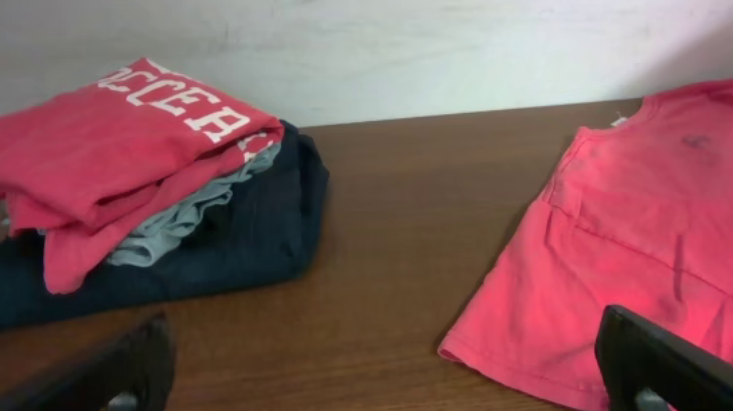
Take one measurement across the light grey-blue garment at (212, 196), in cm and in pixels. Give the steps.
Real span ≈ 17.8 cm
Endpoints: (117, 264), (277, 151)
Span in the image = √((277 − 117)² + (264 − 151)²) = 196 px
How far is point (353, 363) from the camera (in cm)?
28.4
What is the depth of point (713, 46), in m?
0.615
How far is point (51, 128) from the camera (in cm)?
33.0
